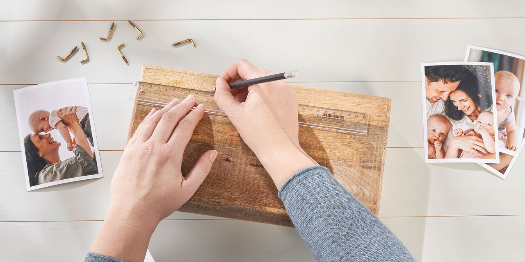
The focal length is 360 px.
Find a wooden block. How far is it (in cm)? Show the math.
Pixel: (245, 168)
Edges: (127, 138), (384, 160)
Size in the image = √((384 - 127)² + (160 - 138)²) = 258 px
Real size ≈ 32.9 cm
Distance = focal length × real size / size in the image = 360 × 32.9 / 258 = 45.9 cm
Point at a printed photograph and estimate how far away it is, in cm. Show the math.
Pixel: (57, 134)
Edges: (51, 82), (62, 183)
Size in the image = √((62 - 51)² + (183 - 82)²) = 102 px
Real size ≈ 15.0 cm
Distance = focal length × real size / size in the image = 360 × 15.0 / 102 = 52.9 cm
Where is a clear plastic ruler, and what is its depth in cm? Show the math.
Pixel: (211, 107)
Edges: (131, 90), (367, 123)
Size in the image = √((367 - 131)² + (123 - 90)²) = 238 px
Real size ≈ 31.0 cm
Distance = focal length × real size / size in the image = 360 × 31.0 / 238 = 46.9 cm
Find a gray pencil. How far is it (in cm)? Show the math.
Pixel: (263, 79)
Edges: (211, 89), (297, 73)
Size in the image = √((297 - 211)² + (89 - 73)²) = 87 px
Real size ≈ 9.8 cm
Distance = focal length × real size / size in the image = 360 × 9.8 / 87 = 40.6 cm
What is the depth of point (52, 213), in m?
0.519
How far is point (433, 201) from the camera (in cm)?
53.7
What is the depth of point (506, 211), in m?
0.541
